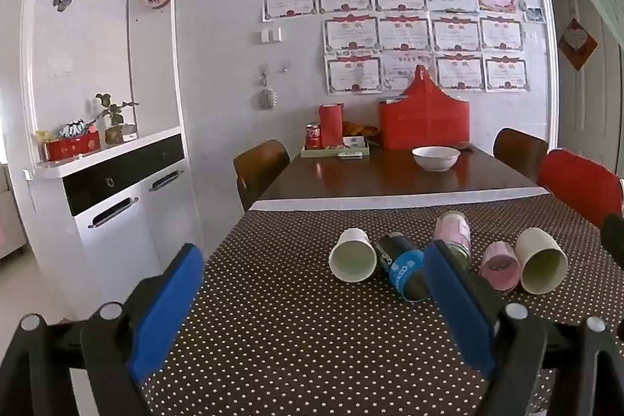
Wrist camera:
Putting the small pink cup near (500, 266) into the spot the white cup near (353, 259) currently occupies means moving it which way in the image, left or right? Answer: Left
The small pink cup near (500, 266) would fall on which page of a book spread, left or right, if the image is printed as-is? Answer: Right
